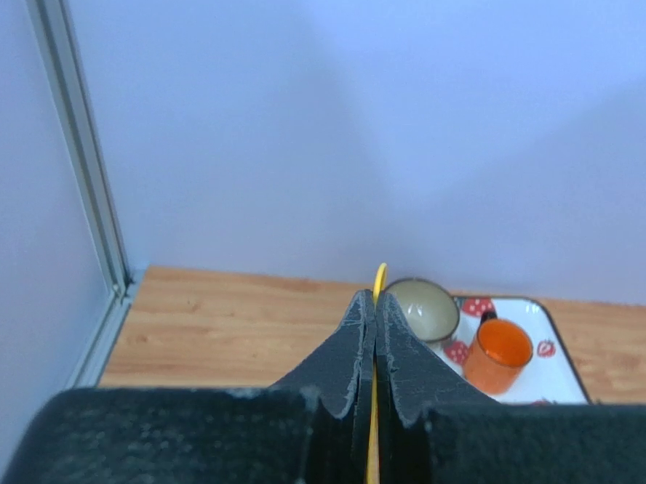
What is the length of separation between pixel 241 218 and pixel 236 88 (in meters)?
0.217

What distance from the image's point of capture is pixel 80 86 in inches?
24.17

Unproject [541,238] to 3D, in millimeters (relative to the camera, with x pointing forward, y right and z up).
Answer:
(778, 379, 6)

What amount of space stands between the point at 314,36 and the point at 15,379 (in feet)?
1.759

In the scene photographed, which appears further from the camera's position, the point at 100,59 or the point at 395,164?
the point at 395,164

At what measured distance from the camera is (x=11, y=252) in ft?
1.842

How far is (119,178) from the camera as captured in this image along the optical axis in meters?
0.722

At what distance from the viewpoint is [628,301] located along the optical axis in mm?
884

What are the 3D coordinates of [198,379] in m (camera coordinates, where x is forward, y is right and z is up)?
(0.693, -0.175, -0.196)

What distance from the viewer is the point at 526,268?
0.826 meters

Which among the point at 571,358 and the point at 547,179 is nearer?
the point at 547,179

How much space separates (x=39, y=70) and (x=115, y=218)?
0.822ft

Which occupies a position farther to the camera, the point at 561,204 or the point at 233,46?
the point at 561,204

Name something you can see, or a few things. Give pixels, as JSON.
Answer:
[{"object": "yellow cable", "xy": [381, 275]}]

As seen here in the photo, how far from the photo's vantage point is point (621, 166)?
67.5 cm

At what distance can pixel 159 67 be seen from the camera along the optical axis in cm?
60.7

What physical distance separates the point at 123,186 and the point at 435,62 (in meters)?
0.480

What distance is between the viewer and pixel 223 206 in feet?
2.467
